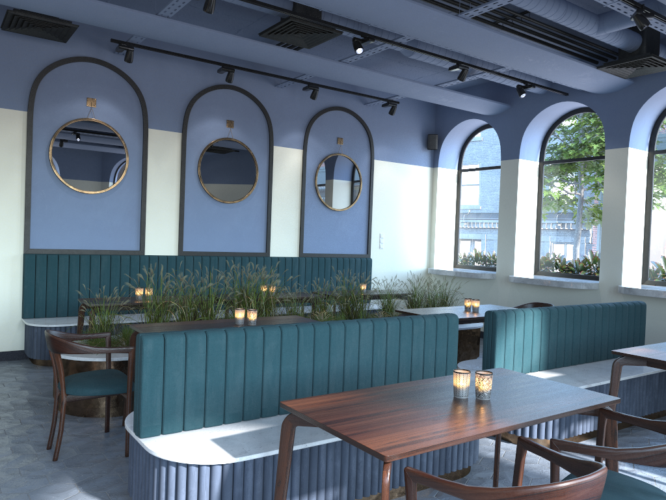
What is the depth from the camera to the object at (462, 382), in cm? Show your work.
Edge pixels: (461, 369), (461, 398)
Actual size across the line of sight ≈ 13.5 cm
Size in pixels = 398 − 369 = 29 px
Focal length ≈ 580 px
Distance = focal length × actual size ÷ size in pixels = 580 × 13.5 ÷ 29 = 270.0 cm
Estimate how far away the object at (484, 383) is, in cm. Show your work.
Edge pixels: (484, 370), (482, 400)
Actual size across the line of sight ≈ 13.4 cm
Size in pixels = √((484 − 482)² + (400 − 370)²) = 30 px
Distance = focal length × actual size ÷ size in pixels = 580 × 13.4 ÷ 30 = 259.1 cm
